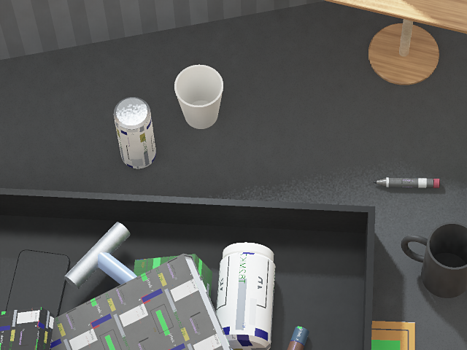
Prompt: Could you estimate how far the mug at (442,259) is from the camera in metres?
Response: I'd estimate 2.34 m.

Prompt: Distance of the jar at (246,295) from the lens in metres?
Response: Around 2.23 m.

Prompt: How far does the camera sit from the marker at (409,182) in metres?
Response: Estimated at 2.38 m.

